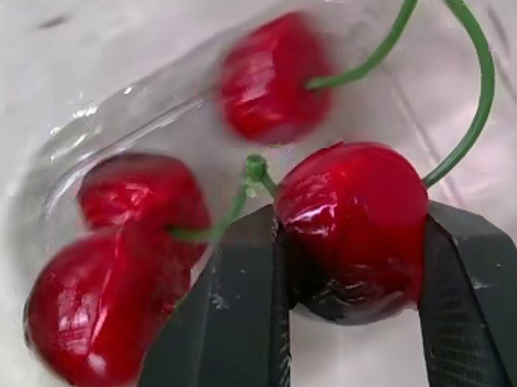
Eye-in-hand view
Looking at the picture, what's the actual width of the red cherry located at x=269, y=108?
My estimate is 3cm.
